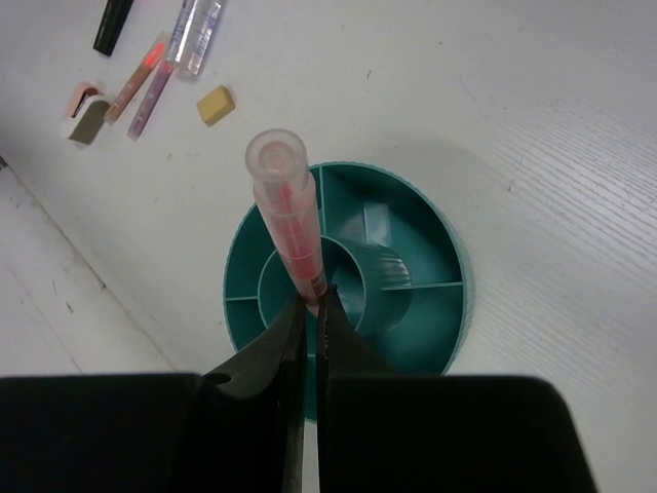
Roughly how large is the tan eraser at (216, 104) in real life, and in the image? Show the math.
Actual size ~ 3.6 cm
Edge pixels: (200, 117), (230, 94)
Size in pixels = sqrt((230 - 200)**2 + (117 - 94)**2) = 38 px
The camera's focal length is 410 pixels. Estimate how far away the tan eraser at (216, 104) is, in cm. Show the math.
Depth = focal length * actual size / size in pixels = 410 * 3.6 / 38 = 38.8 cm
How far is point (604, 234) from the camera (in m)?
0.26
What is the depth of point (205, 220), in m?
0.39
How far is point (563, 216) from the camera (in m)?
0.27
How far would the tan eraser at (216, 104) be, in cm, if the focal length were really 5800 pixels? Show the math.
Depth = focal length * actual size / size in pixels = 5800 * 3.6 / 38 = 549.5 cm
